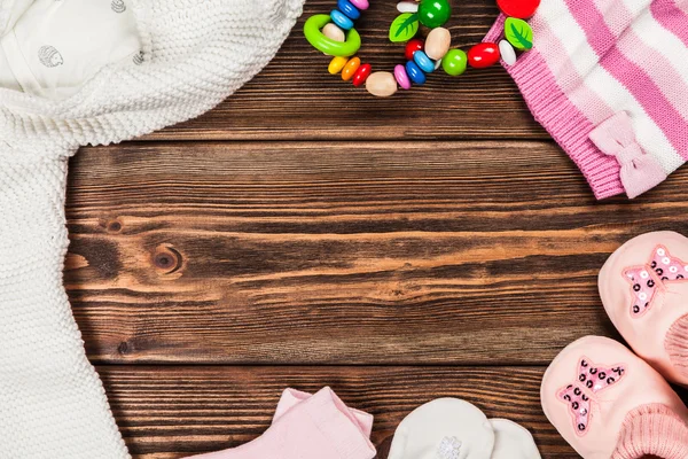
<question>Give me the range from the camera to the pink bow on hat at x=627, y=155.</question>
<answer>Looks like 0.764 m.</answer>
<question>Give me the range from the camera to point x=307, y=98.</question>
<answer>Looks like 0.791 m.</answer>
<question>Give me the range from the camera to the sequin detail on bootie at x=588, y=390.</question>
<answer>Looks like 0.783 m.</answer>
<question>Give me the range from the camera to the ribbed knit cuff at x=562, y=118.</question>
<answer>Looks like 0.775 m.</answer>
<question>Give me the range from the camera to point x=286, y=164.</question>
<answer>Looks like 0.791 m.</answer>
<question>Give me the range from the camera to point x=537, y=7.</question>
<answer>Looks like 0.767 m.</answer>
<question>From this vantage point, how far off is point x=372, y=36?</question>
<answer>Roughly 0.790 m from the viewpoint.</answer>
